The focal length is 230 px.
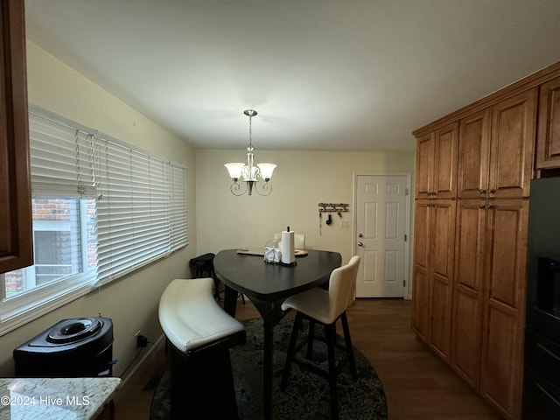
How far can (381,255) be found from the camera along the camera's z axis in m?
3.73

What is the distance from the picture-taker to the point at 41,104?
1200 millimetres

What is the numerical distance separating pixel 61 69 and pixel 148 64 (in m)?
0.49

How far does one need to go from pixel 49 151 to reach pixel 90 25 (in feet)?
2.24

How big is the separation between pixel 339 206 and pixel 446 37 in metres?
2.72

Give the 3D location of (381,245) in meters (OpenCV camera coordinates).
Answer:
(1.63, 0.57, 3.72)

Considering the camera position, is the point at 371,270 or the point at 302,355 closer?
the point at 302,355

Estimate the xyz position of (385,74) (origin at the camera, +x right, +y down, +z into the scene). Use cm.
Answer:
(65, -83, 142)

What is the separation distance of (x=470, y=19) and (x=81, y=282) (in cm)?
252

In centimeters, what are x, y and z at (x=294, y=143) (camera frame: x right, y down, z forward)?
(20, -92, 322)

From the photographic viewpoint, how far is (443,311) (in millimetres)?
2150

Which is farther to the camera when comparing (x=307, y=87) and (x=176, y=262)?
(x=176, y=262)

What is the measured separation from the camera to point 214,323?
4.74 feet

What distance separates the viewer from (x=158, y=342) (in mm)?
2422

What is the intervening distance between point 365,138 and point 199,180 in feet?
8.13

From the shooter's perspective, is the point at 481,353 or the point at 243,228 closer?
the point at 481,353

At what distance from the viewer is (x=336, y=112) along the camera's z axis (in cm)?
205

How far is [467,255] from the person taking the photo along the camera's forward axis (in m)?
1.90

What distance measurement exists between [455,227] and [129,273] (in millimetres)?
2832

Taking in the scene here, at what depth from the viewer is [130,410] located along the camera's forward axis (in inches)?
66.4

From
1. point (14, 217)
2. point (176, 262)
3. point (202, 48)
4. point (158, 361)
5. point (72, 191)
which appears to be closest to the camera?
point (14, 217)

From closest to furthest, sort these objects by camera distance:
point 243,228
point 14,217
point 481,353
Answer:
point 14,217, point 481,353, point 243,228

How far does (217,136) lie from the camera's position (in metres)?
2.86
